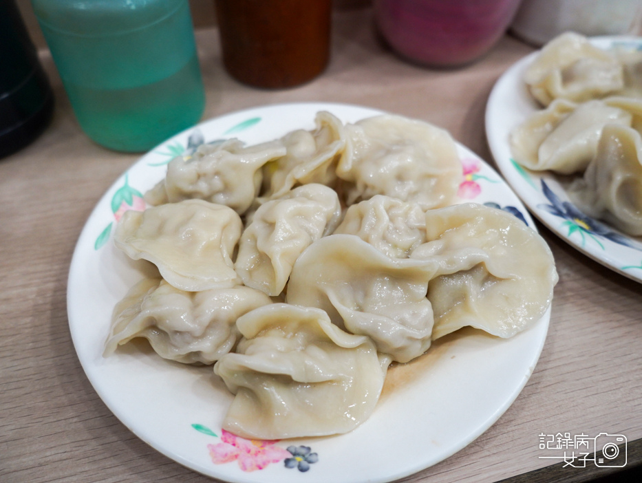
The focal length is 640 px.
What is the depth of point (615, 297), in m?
0.336
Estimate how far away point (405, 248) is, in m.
0.310
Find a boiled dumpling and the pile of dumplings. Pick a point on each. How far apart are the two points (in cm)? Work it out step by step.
Boiled dumpling: pixel (298, 375), depth ~ 26.6 cm
Pile of dumplings: pixel (321, 267), depth ~ 29.3 cm
Offset in the image plane ~ 4.5 cm
Depth offset = 29.3 - 26.6 = 2.7 cm
Total distance = sqrt(offset in the image plane**2 + depth offset**2) = sqrt(4.5**2 + 2.7**2) = 5.2 cm
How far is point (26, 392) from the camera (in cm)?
29.7
